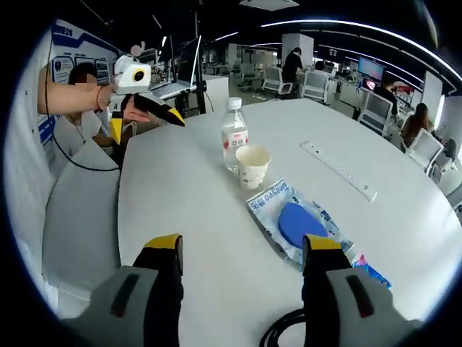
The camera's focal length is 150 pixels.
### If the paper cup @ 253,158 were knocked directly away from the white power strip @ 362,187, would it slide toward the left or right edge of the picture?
left

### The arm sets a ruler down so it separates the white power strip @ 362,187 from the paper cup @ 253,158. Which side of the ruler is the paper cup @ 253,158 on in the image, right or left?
left

